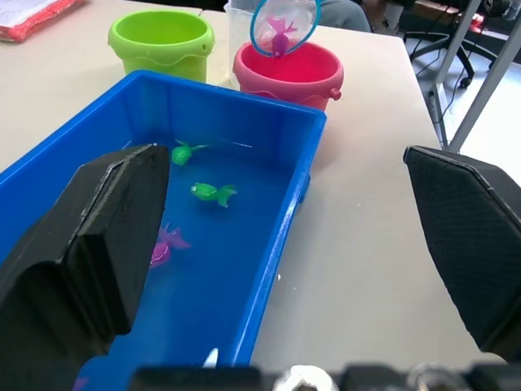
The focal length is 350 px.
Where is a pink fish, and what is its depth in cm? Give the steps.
Position in the image: (280, 32)
Opposite edges: (281, 18), (286, 50)
Span in the image = √((286 - 281)² + (50 - 18)²) = 32 px
True span ≈ 3.1 cm
Distance from the camera = focal length × true span / span in the image = 350 × 3.1 / 32 = 33.9 cm
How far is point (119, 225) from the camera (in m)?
0.06
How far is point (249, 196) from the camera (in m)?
0.31
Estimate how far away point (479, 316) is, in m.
0.07
